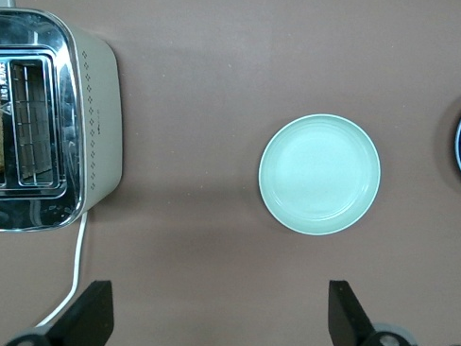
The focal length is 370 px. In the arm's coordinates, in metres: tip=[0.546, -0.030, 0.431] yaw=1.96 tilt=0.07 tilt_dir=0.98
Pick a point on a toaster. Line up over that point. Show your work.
Toaster: at (91, 122)
Going straight down, the gripper lands at: (227, 148)
Error right in the picture ≈ -0.162 m
Error up in the picture ≈ 0.057 m
Picture right, in the arm's axes = (cos(yaw), sin(yaw)) = (cos(1.96), sin(1.96)) = (-0.379, 0.925)
Picture up, in the arm's axes = (-sin(yaw), cos(yaw)) = (-0.925, -0.379)
Move = error right * picture right + error up * picture up = -0.162 * (-0.379, 0.925) + 0.057 * (-0.925, -0.379) = (0.009, -0.171) m
New position = tip + move = (0.546, -0.030) + (0.009, -0.171) = (0.555, -0.201) m
Length of the move = sqrt(0.009^2 + (-0.171)^2) = 0.171 m
Already lined up (within 0.02 m)? 0.171 >= 0.02, so no
